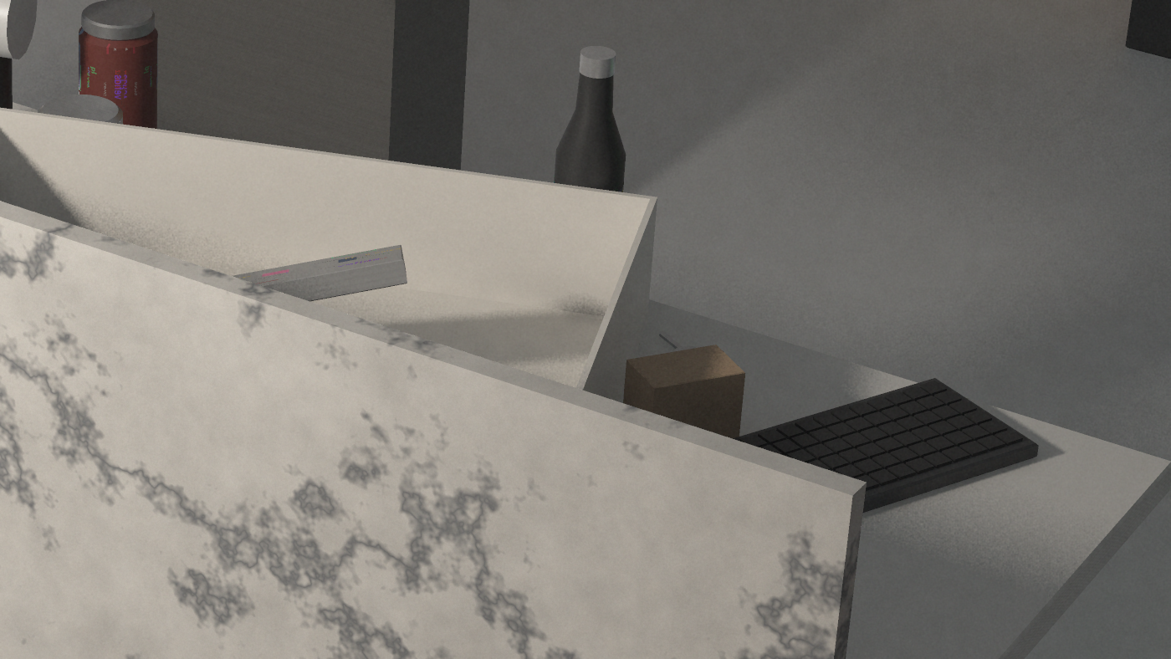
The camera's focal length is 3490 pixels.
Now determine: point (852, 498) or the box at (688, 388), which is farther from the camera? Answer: box at (688, 388)
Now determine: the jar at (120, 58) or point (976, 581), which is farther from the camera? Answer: jar at (120, 58)
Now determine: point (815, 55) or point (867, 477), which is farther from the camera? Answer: point (815, 55)
